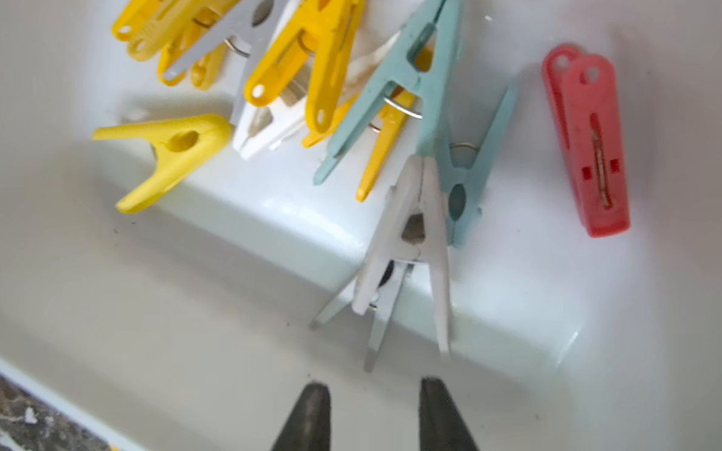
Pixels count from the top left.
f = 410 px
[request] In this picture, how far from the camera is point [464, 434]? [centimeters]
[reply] about 8.1 cm
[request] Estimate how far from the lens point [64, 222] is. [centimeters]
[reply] about 18.0 cm
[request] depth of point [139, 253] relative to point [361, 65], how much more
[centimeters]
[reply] about 5.6 cm
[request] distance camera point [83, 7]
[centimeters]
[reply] about 15.9 cm
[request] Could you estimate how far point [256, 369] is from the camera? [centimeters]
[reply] about 16.5 cm
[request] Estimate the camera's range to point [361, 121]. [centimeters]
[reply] about 12.7 cm
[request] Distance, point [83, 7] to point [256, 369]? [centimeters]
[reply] about 15.1 cm
